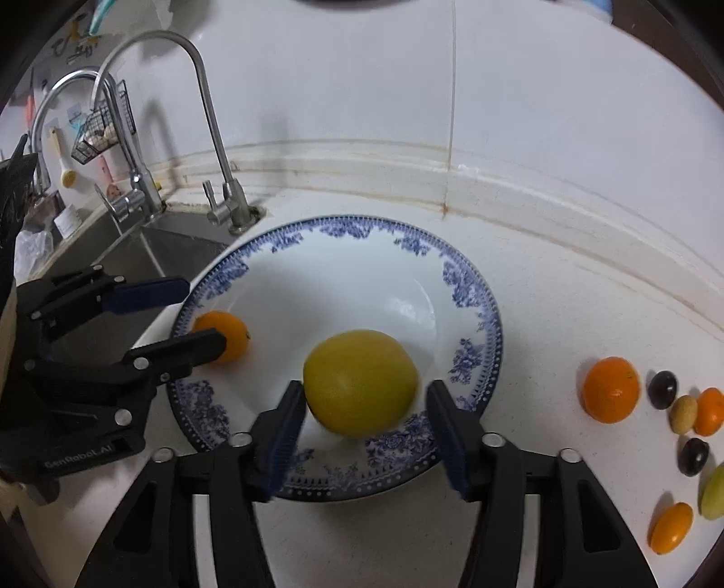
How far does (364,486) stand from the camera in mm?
104

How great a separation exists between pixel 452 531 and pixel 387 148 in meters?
0.324

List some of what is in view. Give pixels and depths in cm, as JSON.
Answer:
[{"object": "blue-rimmed plate", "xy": [470, 288], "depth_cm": 17.8}, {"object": "yellow fruit", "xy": [360, 382], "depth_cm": 9.0}]

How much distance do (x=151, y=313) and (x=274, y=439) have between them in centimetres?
22.1

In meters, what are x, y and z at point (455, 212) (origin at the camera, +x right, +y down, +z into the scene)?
(0.094, -0.103, 0.268)

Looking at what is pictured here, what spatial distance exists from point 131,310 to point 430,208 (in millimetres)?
279

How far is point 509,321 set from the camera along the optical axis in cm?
17.4

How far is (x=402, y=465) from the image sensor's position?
0.358 feet

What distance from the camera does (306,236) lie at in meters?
0.233

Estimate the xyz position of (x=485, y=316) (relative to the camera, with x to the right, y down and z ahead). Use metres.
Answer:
(0.074, 0.003, 0.161)

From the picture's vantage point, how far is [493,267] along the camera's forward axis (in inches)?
8.31

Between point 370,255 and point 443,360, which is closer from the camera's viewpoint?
point 443,360

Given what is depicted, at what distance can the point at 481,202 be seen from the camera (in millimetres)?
248

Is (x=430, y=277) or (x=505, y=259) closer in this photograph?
(x=430, y=277)

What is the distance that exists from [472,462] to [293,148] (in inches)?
14.35

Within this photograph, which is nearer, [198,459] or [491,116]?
[198,459]

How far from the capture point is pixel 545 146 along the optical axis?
0.185 metres

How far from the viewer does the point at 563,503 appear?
4.2cm
